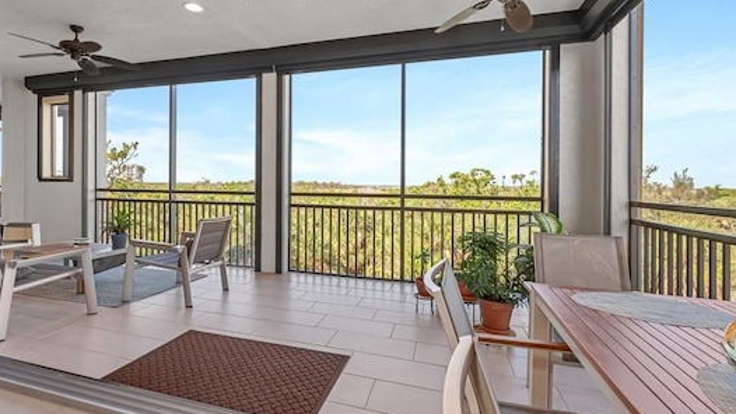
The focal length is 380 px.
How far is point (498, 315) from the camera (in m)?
2.834
